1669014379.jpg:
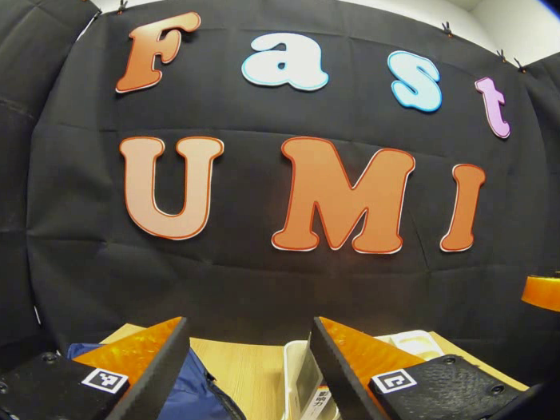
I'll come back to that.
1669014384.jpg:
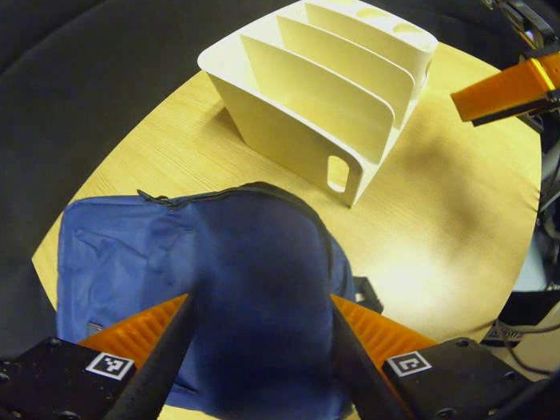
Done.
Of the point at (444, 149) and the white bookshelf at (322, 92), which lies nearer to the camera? The white bookshelf at (322, 92).
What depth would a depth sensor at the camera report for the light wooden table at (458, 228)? ~32 centimeters.
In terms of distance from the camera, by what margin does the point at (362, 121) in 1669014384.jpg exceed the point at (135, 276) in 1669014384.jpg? ~5 centimeters.
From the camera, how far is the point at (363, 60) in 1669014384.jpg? ~30 centimeters.
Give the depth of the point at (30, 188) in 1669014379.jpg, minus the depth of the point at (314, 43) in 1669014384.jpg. 16 centimeters.
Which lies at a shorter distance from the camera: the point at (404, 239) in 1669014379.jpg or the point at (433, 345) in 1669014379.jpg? The point at (433, 345) in 1669014379.jpg.
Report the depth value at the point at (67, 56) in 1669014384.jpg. ~21 centimeters.
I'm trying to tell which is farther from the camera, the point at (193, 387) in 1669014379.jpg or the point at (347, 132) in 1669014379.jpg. The point at (347, 132) in 1669014379.jpg.
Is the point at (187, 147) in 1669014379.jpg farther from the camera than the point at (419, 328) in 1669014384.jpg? Yes.
